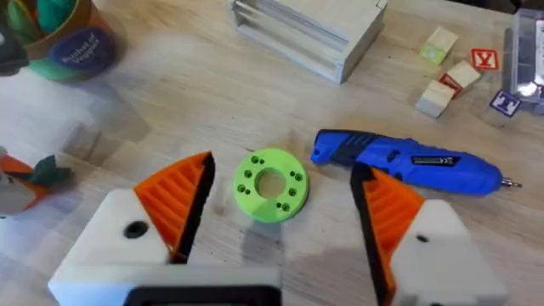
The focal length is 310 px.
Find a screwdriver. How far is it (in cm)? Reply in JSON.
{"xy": [408, 160], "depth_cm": 33.3}
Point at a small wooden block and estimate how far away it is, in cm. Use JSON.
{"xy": [483, 59], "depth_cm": 38.5}
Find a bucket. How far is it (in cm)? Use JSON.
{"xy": [65, 44], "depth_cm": 38.6}
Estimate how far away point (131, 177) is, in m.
0.402
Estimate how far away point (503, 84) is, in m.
0.397
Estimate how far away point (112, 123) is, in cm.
43.2
